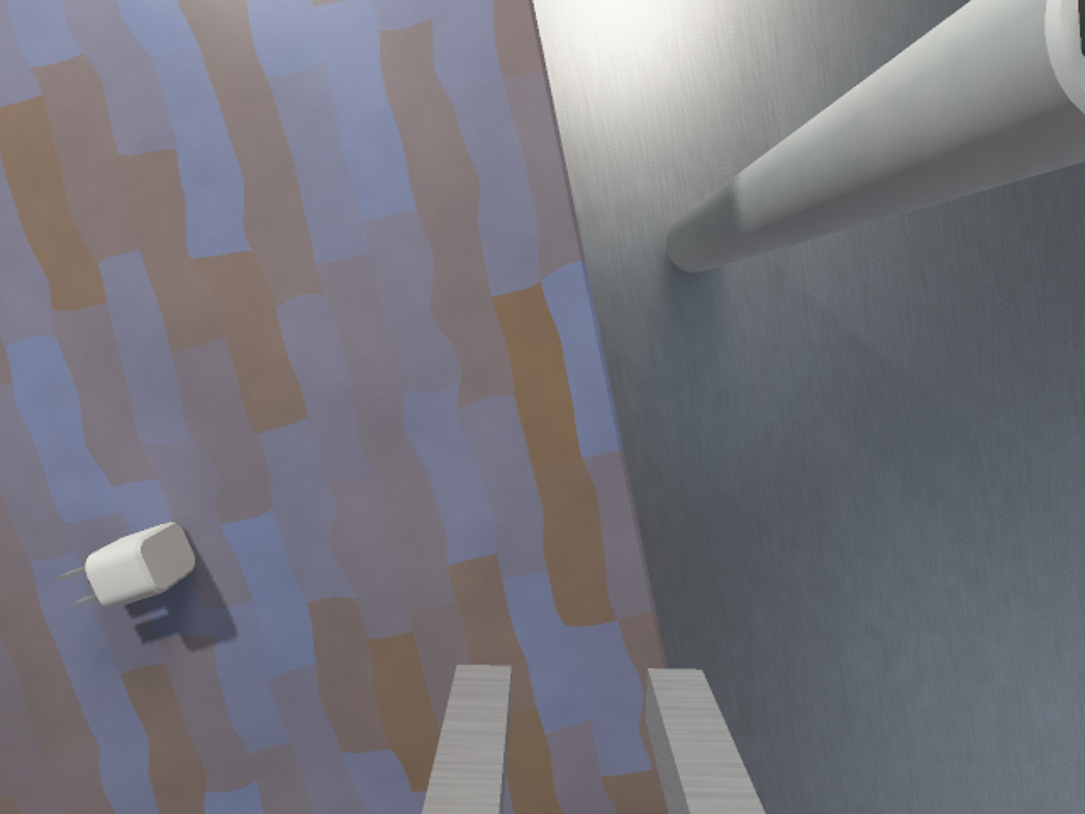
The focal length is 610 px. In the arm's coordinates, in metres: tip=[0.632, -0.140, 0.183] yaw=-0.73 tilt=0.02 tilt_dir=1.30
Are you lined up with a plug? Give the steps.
Plug: at (136, 567)
Where the gripper would land: (562, 501)
Error right in the image: about -0.169 m
Error up in the image: about -0.022 m
Image right, in the arm's axes = (cos(yaw), sin(yaw)) = (cos(-0.73), sin(-0.73)) = (0.745, -0.667)
Image up, in the arm's axes = (-sin(yaw), cos(yaw)) = (0.667, 0.745)
Move = error right * image right + error up * image up = -0.169 * (0.745, -0.667) + (-0.022) * (0.667, 0.745) = (-0.141, 0.096) m
Target = tip + move = (0.632, -0.140) + (-0.141, 0.096) = (0.491, -0.044) m
Length of the move = sqrt((-0.141)^2 + 0.096^2) = 0.171 m
Lined up (within 0.02 m)? 0.171 >= 0.02, so no
